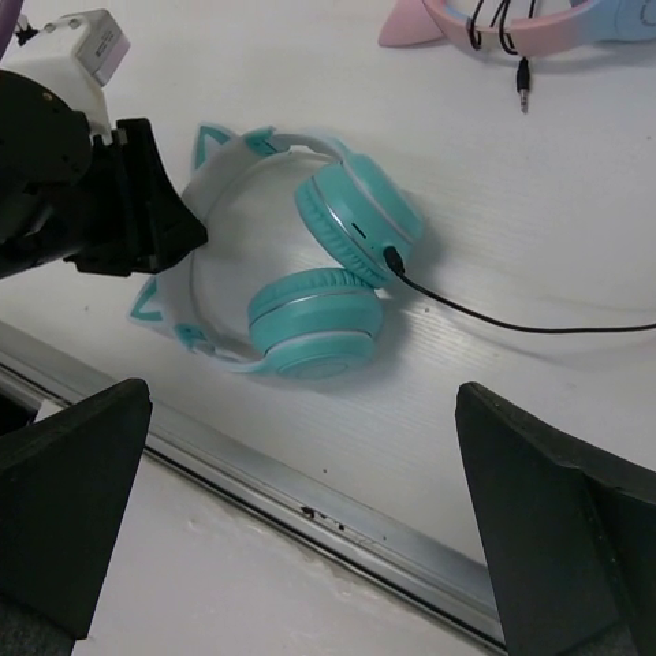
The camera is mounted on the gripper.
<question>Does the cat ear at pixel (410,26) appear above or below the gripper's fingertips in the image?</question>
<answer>Above.</answer>
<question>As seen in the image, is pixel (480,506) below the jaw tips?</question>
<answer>Yes.</answer>
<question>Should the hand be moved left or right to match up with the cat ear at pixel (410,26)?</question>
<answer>Right.</answer>
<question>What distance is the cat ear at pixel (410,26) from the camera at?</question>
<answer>37.9 centimetres.</answer>
